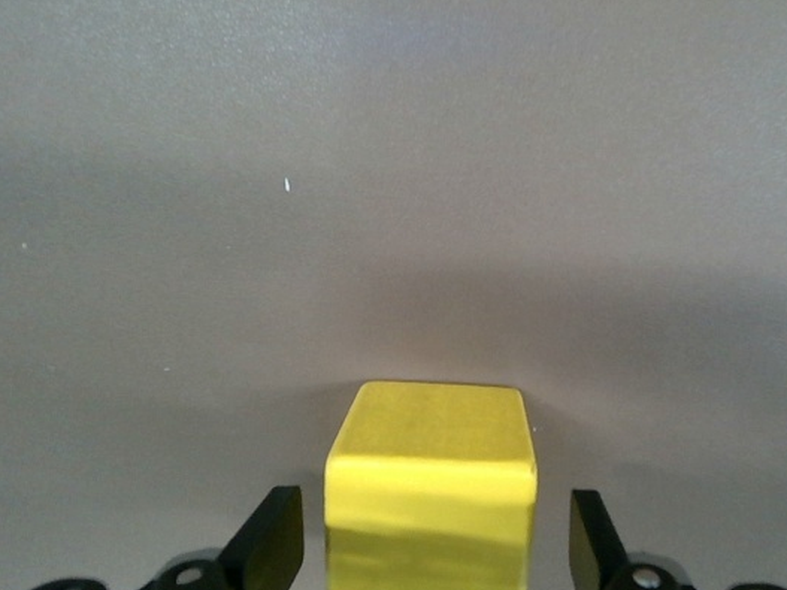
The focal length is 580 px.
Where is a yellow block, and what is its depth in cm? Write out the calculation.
Pixel: (430, 466)
Opposite edges: (326, 505), (533, 513)
Span in pixels = sqrt((533 - 326)^2 + (513 - 505)^2) = 207 px
Physical span: about 4.9 cm
Distance from the camera = focal length * physical span / span in pixels = 580 * 4.9 / 207 = 13.7 cm
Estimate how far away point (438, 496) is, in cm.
13.5
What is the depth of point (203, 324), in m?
0.176
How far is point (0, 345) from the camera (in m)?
0.176
